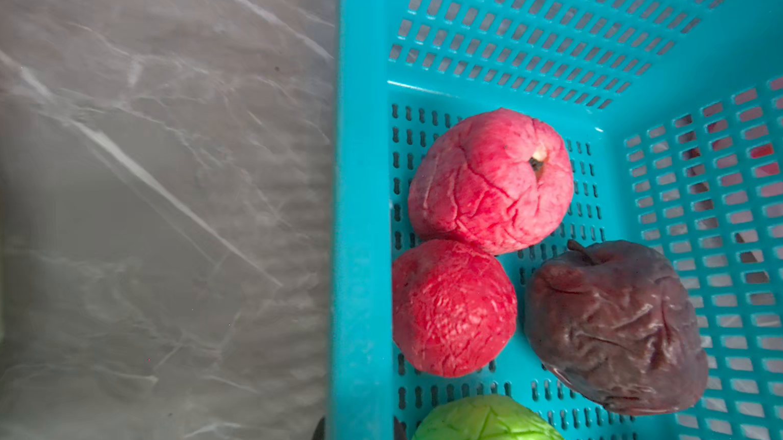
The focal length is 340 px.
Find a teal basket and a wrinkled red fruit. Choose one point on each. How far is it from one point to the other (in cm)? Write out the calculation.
Teal basket: at (674, 50), depth ≈ 20.4 cm
Wrinkled red fruit: at (491, 192), depth ≈ 15.2 cm
Gap across the image ≈ 15.6 cm
Depth gap = 20.4 − 15.2 = 5.2 cm
Total distance = √(gap across the image² + depth gap²) = √(15.6² + 5.2²) = 16.4 cm
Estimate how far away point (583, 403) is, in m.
0.200
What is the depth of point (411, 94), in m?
0.217
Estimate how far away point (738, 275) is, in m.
0.195
